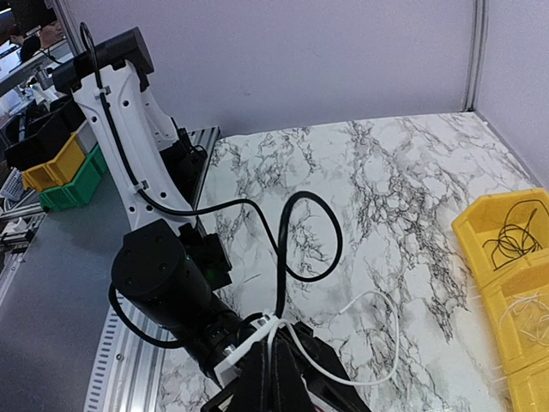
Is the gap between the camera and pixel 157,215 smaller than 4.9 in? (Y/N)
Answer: N
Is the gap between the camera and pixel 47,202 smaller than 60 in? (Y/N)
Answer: Y
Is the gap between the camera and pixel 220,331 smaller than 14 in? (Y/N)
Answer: Y
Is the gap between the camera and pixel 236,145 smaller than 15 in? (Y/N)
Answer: N
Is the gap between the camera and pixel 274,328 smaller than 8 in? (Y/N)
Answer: Y
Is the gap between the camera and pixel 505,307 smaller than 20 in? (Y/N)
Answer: Y
